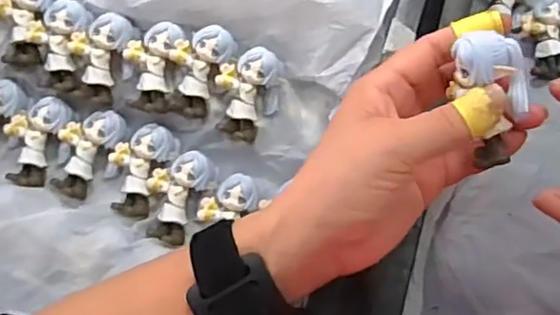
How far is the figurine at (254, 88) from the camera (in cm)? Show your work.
Endpoints: (256, 46), (244, 142)
Actual span ~ 6.5 cm
Span in pixels = sqrt((256 - 244)**2 + (142 - 46)**2) = 97 px
Focal length ~ 610 px
Depth = focal length * actual span / span in pixels = 610 * 6.5 / 97 = 40.9 cm
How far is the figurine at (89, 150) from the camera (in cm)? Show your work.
Endpoints: (114, 111), (61, 194)
Actual span ~ 6.8 cm
Span in pixels = sqrt((114 - 61)**2 + (194 - 111)**2) = 98 px
Depth = focal length * actual span / span in pixels = 610 * 6.8 / 98 = 42.3 cm
